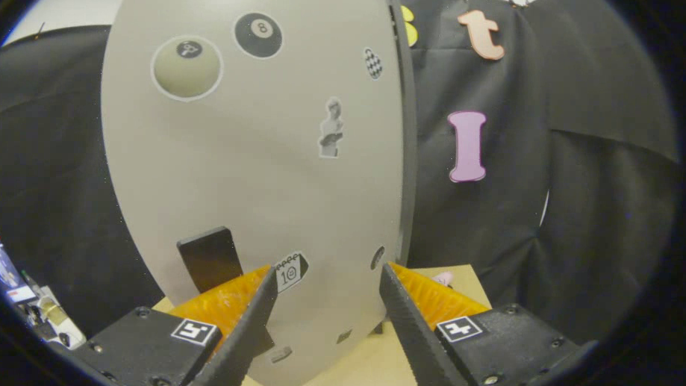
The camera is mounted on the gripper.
Check if the spot at column 418, row 260 is closer to camera than the spot at column 476, row 204.
=> nope
I'm checking: the spot at column 380, row 340 further than 10 inches from the camera?
=> yep
I want to know how far the spot at column 448, row 184 is from the camera. (Unit: inches)
=> 33.7 inches
